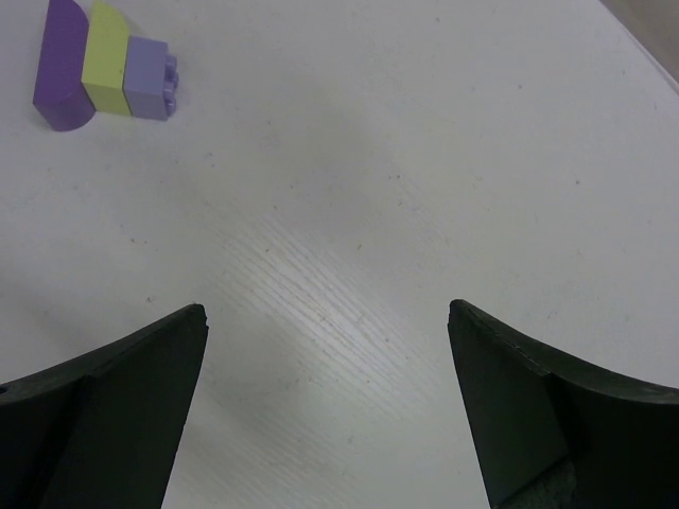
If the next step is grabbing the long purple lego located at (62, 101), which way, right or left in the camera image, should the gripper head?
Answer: left
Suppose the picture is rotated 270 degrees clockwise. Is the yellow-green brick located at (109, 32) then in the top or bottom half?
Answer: bottom
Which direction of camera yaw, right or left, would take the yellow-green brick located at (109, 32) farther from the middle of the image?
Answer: right
